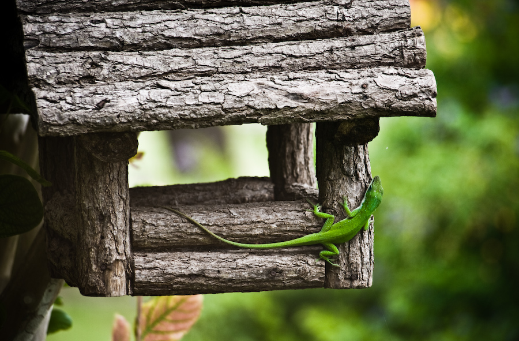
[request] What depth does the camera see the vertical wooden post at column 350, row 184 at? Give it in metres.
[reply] about 0.530 m
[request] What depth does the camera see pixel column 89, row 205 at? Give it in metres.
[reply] about 0.504 m
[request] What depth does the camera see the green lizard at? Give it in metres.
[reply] about 0.521 m
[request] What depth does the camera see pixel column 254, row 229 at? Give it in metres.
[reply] about 0.533 m
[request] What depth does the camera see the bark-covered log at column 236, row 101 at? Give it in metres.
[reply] about 0.451 m
